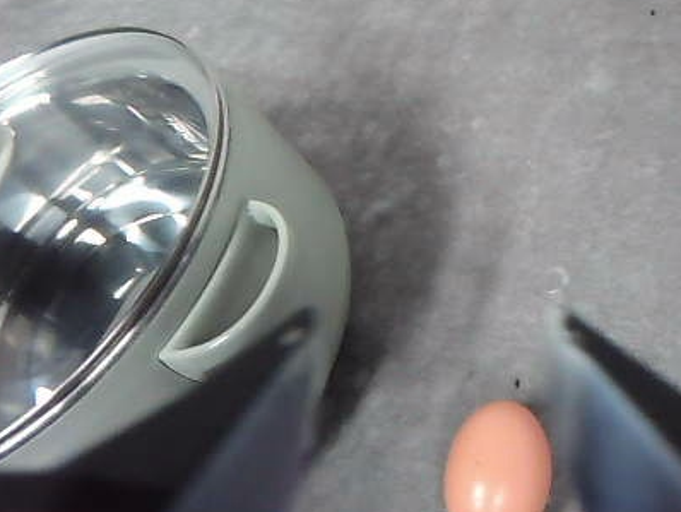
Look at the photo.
In the tool frame, the egg at (498, 471) is offset from the fingertips by 3 centimeters to the right, 15 centimeters down and 13 centimeters forward.
The gap from the gripper tips to the lid at (41, 201) is around 37 centimeters.
